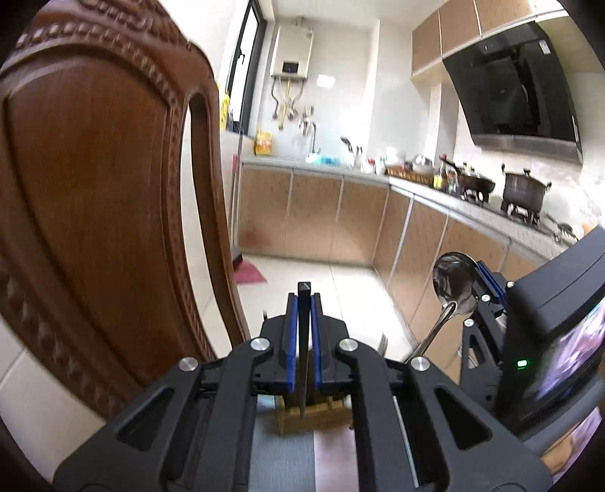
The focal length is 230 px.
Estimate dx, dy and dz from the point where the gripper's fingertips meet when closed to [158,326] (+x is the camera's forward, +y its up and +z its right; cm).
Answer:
(2.6, -3.5, -12.0)

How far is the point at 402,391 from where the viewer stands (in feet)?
0.20

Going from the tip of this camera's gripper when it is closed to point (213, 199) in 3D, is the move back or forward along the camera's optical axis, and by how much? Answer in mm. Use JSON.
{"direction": "forward", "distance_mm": 144}

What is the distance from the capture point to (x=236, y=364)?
0.06 metres

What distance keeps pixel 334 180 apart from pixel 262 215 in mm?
597

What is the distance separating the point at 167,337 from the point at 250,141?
1.87 meters

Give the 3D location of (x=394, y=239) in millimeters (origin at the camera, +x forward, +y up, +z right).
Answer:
(1499, 17, 620)

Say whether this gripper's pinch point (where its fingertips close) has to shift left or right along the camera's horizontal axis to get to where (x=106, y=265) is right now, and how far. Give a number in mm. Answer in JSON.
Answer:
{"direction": "left", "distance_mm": 125}

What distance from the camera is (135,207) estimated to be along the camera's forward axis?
0.14 meters

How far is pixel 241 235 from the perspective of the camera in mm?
1800

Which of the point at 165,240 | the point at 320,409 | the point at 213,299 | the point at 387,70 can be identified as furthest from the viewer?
the point at 387,70

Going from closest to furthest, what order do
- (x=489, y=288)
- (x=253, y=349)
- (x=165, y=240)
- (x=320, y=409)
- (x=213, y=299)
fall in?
(x=253, y=349), (x=489, y=288), (x=165, y=240), (x=320, y=409), (x=213, y=299)

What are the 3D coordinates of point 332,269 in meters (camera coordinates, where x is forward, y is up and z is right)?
(1.829, -0.214, 0.235)

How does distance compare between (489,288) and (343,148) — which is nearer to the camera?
(489,288)

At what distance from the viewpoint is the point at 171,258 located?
0.19 metres

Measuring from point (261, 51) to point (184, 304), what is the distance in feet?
7.68

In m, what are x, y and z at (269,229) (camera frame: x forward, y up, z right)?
(1.778, 0.095, -0.261)

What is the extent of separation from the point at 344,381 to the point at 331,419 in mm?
336

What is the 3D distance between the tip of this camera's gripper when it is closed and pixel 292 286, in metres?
1.42

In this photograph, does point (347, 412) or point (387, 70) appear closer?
point (347, 412)

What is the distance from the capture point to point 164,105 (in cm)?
16.3

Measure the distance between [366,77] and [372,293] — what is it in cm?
188.7

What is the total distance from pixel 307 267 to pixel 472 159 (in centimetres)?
154.5

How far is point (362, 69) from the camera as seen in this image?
5.470 ft

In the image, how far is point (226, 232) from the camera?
0.31 metres

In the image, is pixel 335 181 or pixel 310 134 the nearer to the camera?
pixel 335 181

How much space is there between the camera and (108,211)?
111 mm
